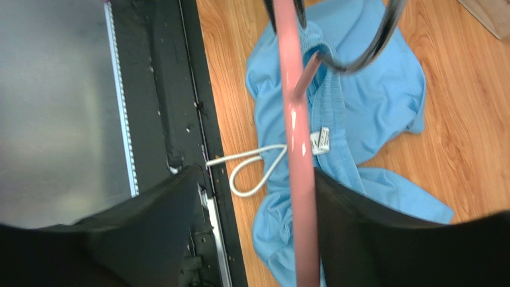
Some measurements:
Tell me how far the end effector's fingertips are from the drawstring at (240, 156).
26.5 centimeters
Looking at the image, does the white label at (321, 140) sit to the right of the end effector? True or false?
True
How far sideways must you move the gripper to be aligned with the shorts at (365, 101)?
Right by 18.7 centimeters
